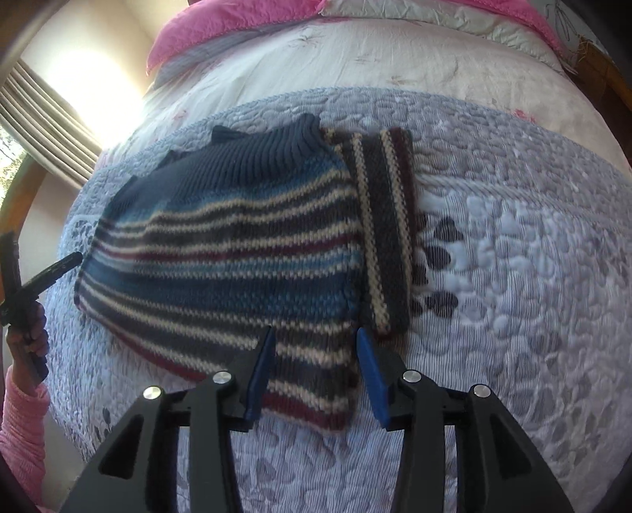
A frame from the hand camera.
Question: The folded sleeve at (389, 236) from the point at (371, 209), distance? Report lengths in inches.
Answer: 1.1 in

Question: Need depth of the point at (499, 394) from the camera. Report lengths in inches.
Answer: 4.8 in

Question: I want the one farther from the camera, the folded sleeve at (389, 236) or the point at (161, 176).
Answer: the point at (161, 176)

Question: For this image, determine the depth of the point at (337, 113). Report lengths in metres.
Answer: 0.231 m

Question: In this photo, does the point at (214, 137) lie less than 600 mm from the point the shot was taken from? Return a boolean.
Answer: true

